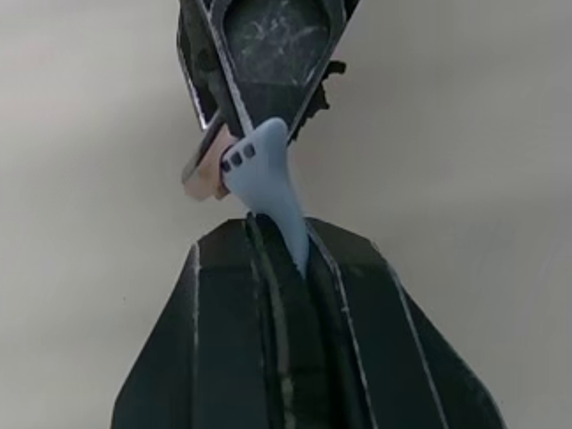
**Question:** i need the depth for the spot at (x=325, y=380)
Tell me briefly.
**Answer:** Looking through the camera, the spot at (x=325, y=380) is about 6.6 cm away.

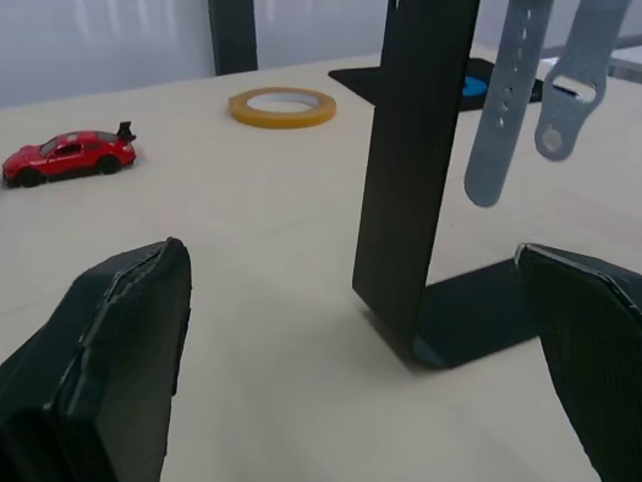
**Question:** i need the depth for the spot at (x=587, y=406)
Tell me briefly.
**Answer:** Looking through the camera, the spot at (x=587, y=406) is about 7.8 cm away.

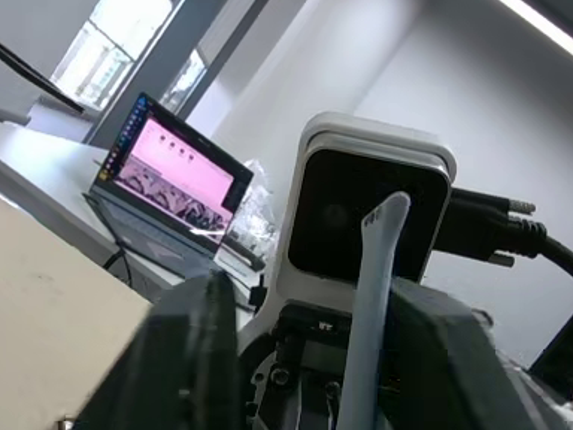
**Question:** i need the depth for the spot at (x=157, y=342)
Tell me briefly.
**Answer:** Looking through the camera, the spot at (x=157, y=342) is about 7.0 cm away.

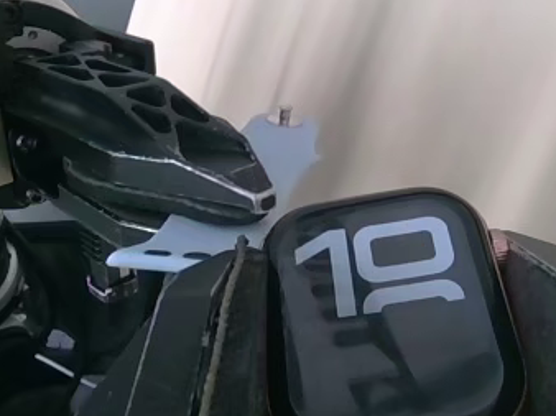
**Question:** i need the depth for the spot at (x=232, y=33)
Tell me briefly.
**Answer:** Looking through the camera, the spot at (x=232, y=33) is about 39.4 cm away.

